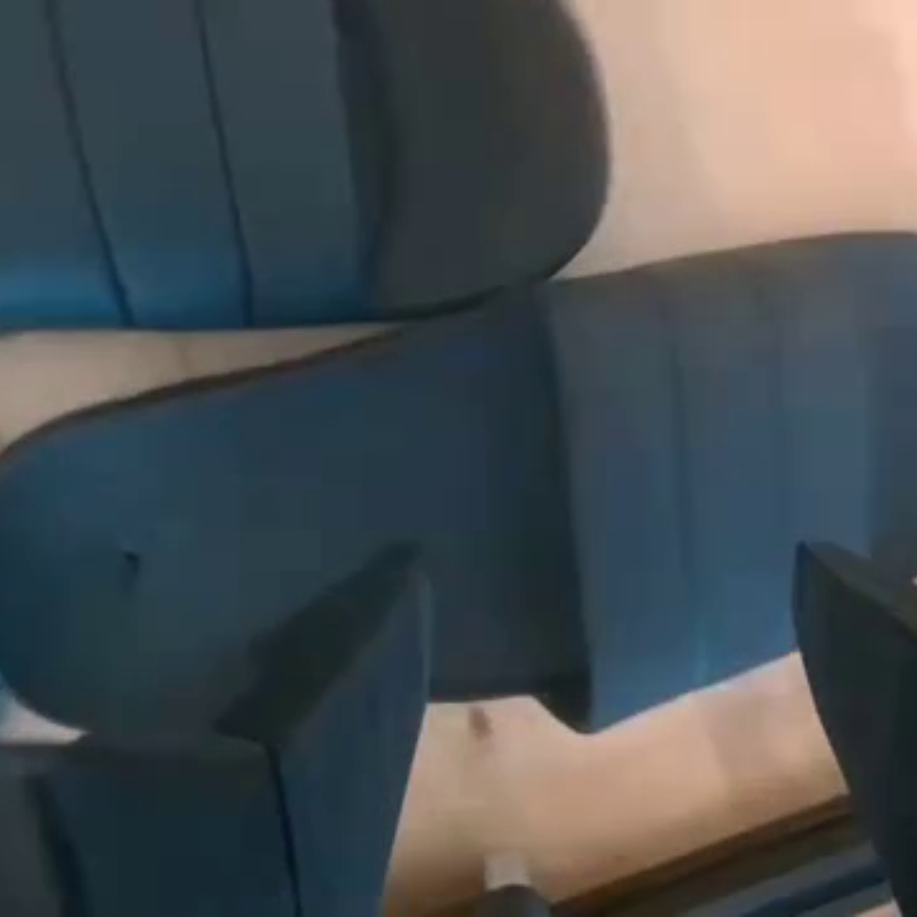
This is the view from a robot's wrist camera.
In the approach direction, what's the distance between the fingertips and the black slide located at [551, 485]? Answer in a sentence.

To be level with the black slide located at [551, 485], the gripper must still advance 7.2 cm.

